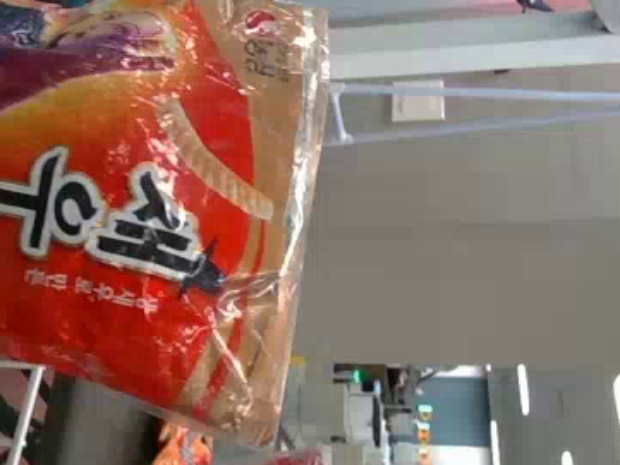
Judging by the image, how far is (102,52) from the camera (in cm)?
15.8

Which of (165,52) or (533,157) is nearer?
(165,52)

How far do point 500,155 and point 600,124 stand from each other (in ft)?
0.650

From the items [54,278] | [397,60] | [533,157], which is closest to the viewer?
[54,278]

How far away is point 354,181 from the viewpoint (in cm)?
150.3

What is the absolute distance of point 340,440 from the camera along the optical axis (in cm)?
676.1

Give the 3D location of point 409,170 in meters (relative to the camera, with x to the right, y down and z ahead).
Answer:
(0.208, -0.133, 1.482)

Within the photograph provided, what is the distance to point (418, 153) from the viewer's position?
149.2cm

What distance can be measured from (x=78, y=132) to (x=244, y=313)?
0.184ft

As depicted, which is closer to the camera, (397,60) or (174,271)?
(174,271)

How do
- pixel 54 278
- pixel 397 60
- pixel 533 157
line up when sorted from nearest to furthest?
pixel 54 278, pixel 397 60, pixel 533 157

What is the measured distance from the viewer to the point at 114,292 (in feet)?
0.479

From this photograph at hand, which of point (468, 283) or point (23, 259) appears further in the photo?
point (468, 283)

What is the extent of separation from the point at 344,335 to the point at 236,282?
1.713 metres

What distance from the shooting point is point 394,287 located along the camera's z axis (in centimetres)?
163.9

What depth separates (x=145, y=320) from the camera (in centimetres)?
14.6

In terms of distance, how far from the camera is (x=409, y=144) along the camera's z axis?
150.3cm

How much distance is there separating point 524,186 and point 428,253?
0.804 feet

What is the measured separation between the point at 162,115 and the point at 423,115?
138.5 cm

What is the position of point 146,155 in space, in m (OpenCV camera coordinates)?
(-0.037, -0.017, 0.149)

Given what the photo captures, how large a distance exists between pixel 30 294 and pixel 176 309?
33mm

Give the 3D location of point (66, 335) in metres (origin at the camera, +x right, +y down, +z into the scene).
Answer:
(-0.055, 0.023, 0.147)

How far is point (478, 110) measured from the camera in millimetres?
1464
